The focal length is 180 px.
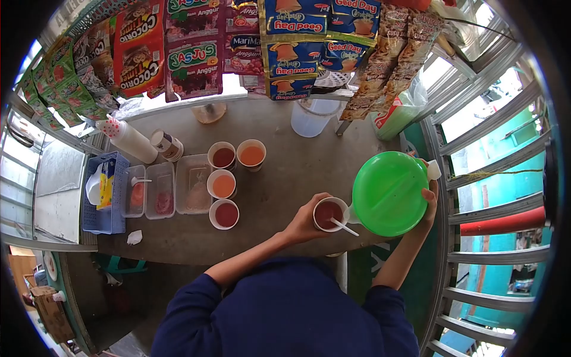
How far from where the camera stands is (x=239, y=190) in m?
0.528

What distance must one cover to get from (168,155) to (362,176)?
53.4 centimetres

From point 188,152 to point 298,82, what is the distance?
439 mm

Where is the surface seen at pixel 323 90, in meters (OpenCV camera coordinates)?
(0.094, -0.194, 0.336)

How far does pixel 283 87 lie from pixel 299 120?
220 millimetres

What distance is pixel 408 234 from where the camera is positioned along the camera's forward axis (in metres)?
0.320

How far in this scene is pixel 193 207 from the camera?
1.647 ft

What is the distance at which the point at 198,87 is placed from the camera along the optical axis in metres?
0.184

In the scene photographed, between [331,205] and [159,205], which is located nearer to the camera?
[331,205]

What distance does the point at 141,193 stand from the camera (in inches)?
19.46

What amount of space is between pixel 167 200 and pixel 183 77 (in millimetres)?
441

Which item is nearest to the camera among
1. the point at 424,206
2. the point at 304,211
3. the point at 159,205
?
the point at 424,206

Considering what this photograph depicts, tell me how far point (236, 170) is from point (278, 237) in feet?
0.857

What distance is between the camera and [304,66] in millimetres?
232

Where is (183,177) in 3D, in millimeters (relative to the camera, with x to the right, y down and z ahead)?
(-291, -21, 510)

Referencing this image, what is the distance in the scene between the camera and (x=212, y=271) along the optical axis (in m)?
0.332

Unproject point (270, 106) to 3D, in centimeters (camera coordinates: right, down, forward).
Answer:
(-2.8, -26.8, 59.3)

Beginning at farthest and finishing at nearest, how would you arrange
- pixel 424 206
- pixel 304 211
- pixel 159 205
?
pixel 159 205 > pixel 304 211 > pixel 424 206

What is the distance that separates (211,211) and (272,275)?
0.211m

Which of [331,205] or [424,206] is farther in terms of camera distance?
[331,205]

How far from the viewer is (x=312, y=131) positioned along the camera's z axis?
538 millimetres

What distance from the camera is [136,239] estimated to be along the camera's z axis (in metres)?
0.442
